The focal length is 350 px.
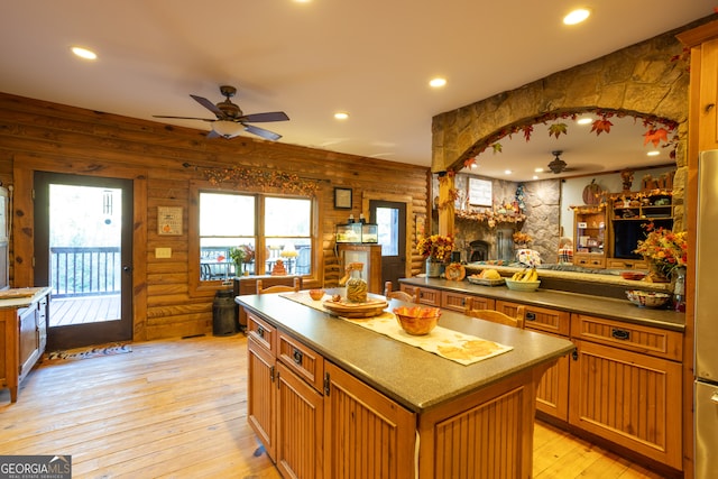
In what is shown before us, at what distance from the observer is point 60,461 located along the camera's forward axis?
2.12 metres

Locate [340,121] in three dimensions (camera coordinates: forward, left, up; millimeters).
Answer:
(4371, 232, 1479)

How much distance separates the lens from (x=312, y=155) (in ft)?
18.7

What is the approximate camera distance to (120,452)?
2.22 metres

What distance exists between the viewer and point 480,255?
8039mm

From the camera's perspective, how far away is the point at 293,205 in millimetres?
5660

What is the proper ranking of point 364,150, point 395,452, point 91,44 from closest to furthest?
point 395,452
point 91,44
point 364,150

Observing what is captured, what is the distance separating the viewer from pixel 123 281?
4312 mm

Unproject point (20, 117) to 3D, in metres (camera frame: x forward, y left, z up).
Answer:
(3.71, 3.61, 1.30)

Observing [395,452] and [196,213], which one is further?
[196,213]

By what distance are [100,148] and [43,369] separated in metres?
2.46

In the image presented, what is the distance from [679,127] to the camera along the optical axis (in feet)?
7.20

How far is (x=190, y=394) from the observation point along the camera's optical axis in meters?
3.02

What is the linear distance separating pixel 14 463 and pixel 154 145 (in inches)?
137

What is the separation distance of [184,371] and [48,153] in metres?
2.86

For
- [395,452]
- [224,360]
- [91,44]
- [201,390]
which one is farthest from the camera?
[224,360]

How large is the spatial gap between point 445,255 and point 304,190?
107 inches

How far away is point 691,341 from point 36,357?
5047 millimetres

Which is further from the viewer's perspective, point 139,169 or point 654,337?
point 139,169

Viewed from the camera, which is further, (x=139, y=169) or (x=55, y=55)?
(x=139, y=169)

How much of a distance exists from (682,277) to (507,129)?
1829 millimetres

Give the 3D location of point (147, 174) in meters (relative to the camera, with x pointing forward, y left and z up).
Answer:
(4.38, 2.66, 0.82)

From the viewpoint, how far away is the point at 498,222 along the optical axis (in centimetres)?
814
